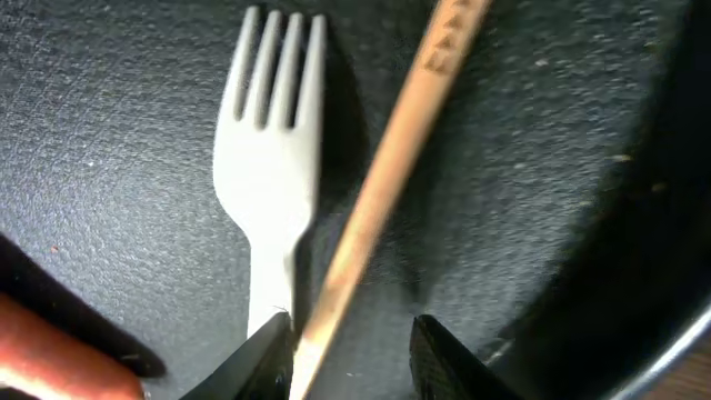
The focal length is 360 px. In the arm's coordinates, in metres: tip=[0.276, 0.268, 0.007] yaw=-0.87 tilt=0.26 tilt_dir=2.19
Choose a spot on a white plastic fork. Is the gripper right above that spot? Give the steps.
White plastic fork: pixel (270, 156)
Spot straight below the gripper: (363, 301)
Error right in the picture ≈ -0.023 m
Error up in the picture ≈ 0.044 m
Picture right, in the arm's axes = (cos(yaw), sin(yaw)) = (cos(-0.87), sin(-0.87)) = (0.645, -0.764)
Picture up, in the arm's axes = (-sin(yaw), cos(yaw)) = (0.764, 0.645)
Move = error right × picture right + error up × picture up = -0.023 × (0.645, -0.764) + 0.044 × (0.764, 0.645) = (0.019, 0.046) m
Goal = tip + move = (0.276, 0.268) + (0.019, 0.046) = (0.295, 0.314) m
Length of the move = √(0.019² + 0.046²) = 0.050 m
Lined up (within 0.02 m)? 0.050 ≥ 0.02, so no
